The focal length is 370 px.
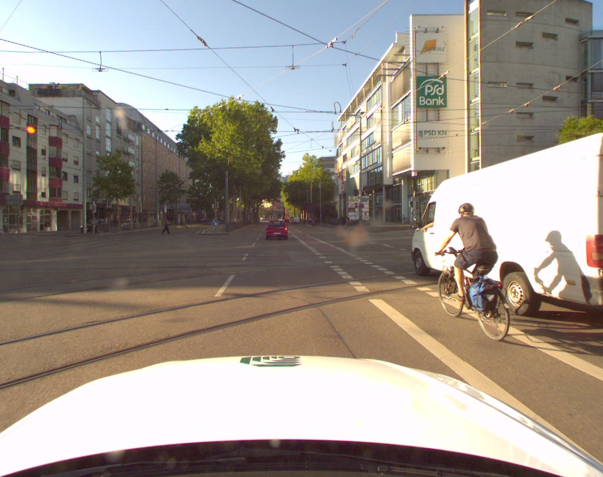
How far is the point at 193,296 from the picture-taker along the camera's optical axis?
7.24 meters

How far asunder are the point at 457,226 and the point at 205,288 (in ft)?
17.2

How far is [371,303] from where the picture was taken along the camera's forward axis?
700 cm

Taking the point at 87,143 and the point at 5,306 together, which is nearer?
the point at 5,306

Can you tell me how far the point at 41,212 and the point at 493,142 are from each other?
54422 mm

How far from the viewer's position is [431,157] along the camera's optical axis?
146 ft

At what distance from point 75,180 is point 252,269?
180ft

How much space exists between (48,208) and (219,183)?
24741 millimetres

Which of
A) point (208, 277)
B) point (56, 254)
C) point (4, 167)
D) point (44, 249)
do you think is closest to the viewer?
point (208, 277)

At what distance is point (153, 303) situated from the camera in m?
6.61

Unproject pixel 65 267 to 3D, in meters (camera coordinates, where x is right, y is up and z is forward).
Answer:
(-7.82, -0.95, 11.40)

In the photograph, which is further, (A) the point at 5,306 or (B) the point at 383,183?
(B) the point at 383,183

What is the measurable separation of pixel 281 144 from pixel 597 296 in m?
60.6

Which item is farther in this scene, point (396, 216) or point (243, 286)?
point (396, 216)

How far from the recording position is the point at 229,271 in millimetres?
10967

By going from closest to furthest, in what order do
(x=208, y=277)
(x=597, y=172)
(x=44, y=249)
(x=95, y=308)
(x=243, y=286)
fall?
(x=597, y=172) → (x=95, y=308) → (x=243, y=286) → (x=208, y=277) → (x=44, y=249)

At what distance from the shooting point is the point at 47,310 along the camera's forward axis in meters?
5.95

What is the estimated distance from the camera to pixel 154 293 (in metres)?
7.38

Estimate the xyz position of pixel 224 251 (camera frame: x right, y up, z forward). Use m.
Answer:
(-3.84, -0.59, 17.60)

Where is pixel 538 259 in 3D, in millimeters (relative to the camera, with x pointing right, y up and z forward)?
(3399, -280, 5757)

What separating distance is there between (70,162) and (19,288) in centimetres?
5310

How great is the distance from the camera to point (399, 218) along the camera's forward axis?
53.2 metres

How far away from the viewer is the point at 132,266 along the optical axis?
11.7 m
